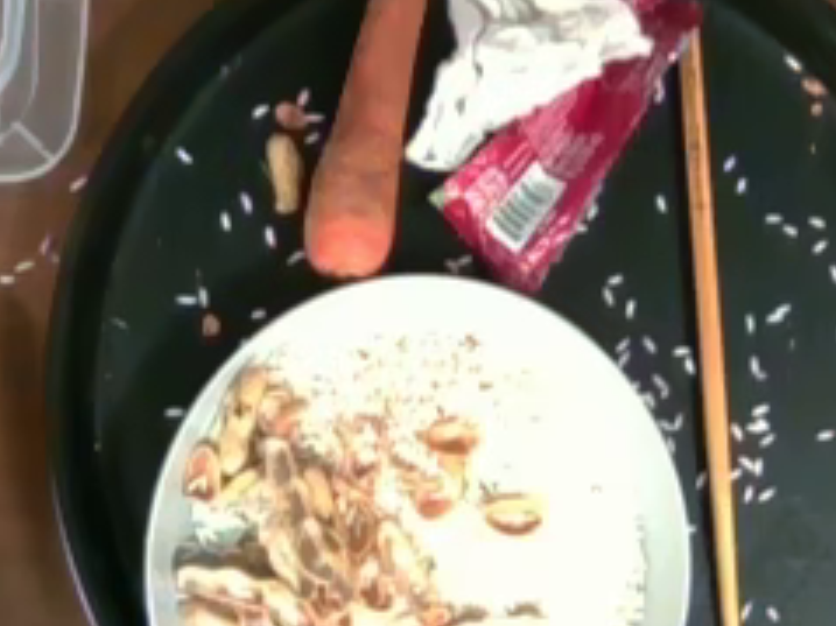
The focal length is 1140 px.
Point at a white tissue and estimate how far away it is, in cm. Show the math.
Pixel: (540, 29)
Opposite edges: (452, 20), (634, 59)
Apparent size = sqrt((634 - 452)^2 + (59 - 20)^2) = 186 px
Physical size: about 6.7 cm
Depth = focal length * physical size / apparent size = 1140 * 6.7 / 186 = 41.1 cm
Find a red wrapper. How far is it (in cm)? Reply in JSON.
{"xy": [515, 197], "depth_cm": 41.5}
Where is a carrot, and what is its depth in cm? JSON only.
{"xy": [362, 169], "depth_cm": 38.5}
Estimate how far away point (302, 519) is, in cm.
37.2
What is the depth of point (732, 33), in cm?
45.4
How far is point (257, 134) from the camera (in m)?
0.406
